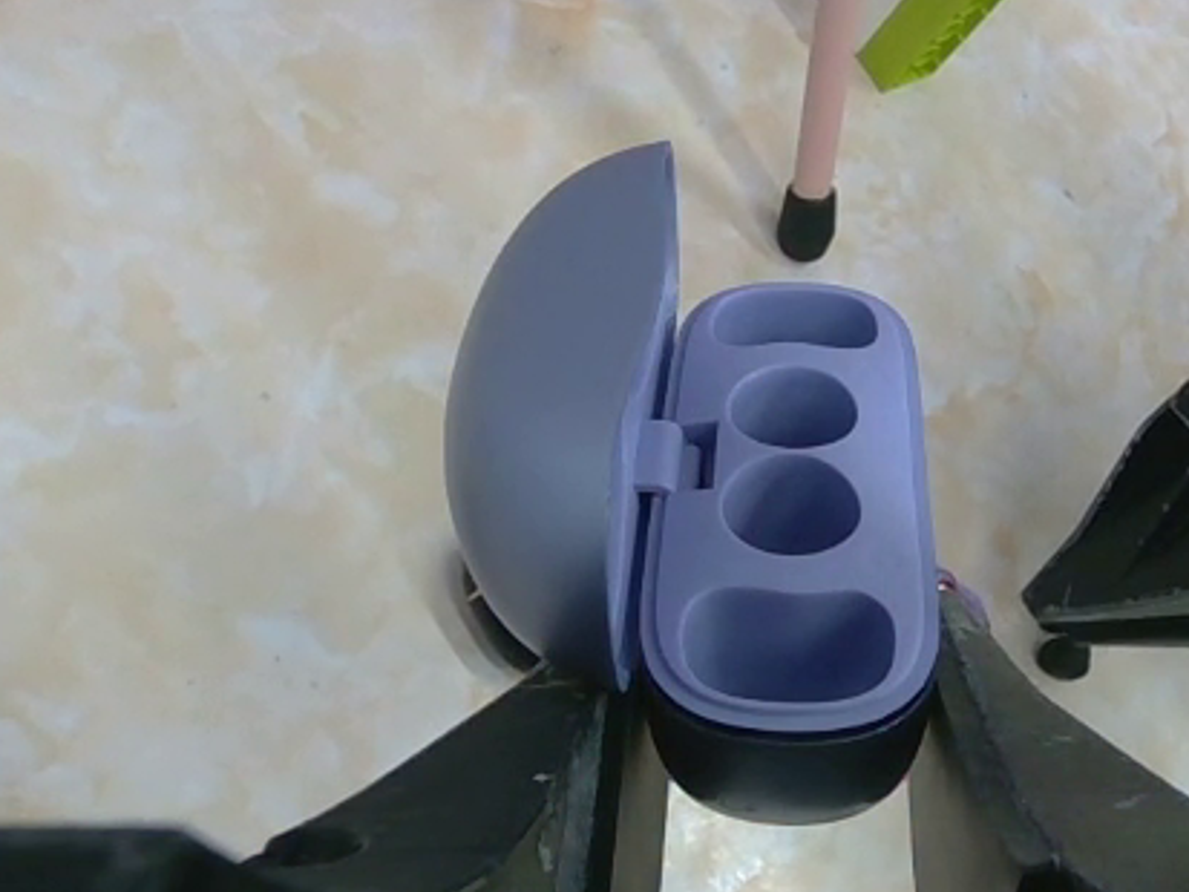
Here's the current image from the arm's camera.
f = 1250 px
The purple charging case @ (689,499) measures 0.050 m across.
